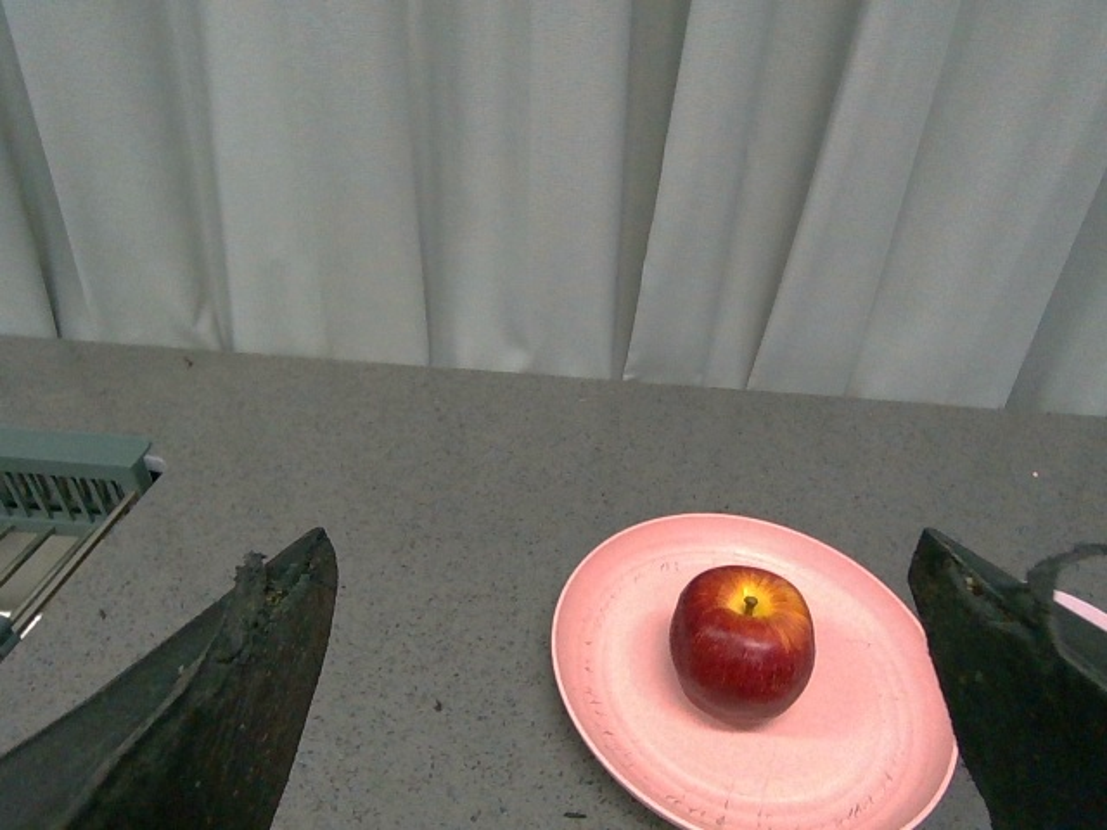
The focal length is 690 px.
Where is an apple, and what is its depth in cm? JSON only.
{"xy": [739, 630], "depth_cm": 35.4}
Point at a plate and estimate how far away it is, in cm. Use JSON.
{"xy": [858, 756], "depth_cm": 37.1}
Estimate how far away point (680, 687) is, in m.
0.403
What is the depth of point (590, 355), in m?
0.703
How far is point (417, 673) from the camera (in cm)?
40.7
